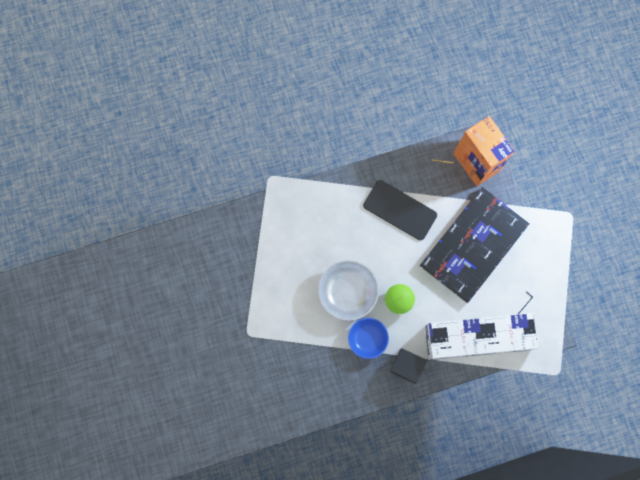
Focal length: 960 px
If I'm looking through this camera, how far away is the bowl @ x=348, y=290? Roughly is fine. 2.1 metres
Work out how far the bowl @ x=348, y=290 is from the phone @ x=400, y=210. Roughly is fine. 0.2 metres
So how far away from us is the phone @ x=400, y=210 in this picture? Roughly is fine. 2.1 metres
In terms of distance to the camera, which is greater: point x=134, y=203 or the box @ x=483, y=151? Point x=134, y=203
